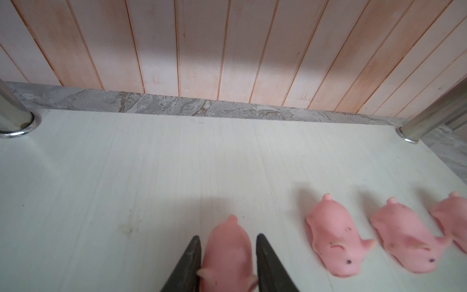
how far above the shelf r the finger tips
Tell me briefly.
The drop is 23 mm.
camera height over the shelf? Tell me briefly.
It's 128 mm up.
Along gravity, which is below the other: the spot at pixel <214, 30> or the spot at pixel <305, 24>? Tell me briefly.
The spot at pixel <214, 30> is lower.
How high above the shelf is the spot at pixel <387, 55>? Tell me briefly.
It's 39 mm up.
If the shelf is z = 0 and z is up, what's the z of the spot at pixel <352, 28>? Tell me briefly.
Its height is 66 mm.
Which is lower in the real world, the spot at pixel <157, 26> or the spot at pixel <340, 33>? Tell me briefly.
It's the spot at pixel <157, 26>.
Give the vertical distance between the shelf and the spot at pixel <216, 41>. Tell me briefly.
Its height is 21 mm.
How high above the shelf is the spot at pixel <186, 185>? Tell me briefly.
It's 0 mm up.
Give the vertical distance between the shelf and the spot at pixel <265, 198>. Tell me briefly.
It's 0 mm up.
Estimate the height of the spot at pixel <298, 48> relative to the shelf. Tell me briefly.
It's 28 mm up.
